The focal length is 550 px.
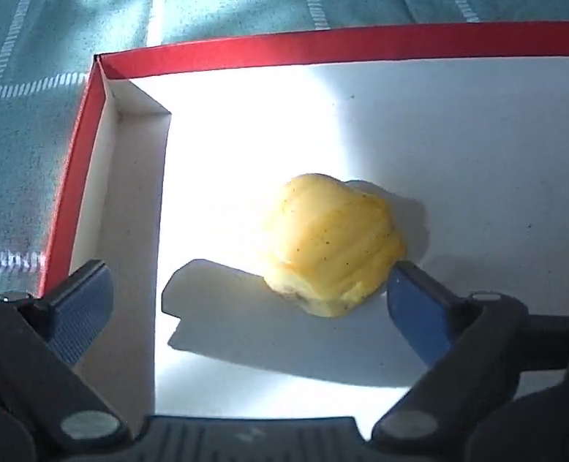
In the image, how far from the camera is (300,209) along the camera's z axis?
0.174m

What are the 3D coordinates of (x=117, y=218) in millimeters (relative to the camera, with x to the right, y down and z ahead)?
(-64, -4, 204)

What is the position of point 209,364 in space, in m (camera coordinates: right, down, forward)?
(-0.024, 0.044, 0.173)

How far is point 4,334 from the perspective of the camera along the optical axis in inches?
3.27

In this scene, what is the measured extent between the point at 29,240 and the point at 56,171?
0.116 ft

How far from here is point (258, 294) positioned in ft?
0.611

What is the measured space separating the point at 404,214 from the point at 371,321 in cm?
4.6

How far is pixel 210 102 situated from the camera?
0.230 metres

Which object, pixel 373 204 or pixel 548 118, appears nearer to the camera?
pixel 373 204

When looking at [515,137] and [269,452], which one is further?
[515,137]

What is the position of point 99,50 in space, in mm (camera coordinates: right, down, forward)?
(-98, -94, 265)

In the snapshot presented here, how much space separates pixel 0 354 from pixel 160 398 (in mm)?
95

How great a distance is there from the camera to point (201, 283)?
188 millimetres

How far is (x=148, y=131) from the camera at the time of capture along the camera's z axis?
227mm

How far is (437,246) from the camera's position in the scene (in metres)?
0.195

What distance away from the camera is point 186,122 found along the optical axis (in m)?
0.230

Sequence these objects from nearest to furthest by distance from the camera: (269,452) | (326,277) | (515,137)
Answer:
(269,452), (326,277), (515,137)

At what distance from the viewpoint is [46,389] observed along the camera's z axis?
70 millimetres

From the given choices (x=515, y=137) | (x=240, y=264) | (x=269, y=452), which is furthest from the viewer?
(x=515, y=137)

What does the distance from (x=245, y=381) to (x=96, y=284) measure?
62mm

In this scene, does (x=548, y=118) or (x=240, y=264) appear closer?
(x=240, y=264)

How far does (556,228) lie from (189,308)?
0.142 metres

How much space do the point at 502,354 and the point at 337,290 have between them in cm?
9.1
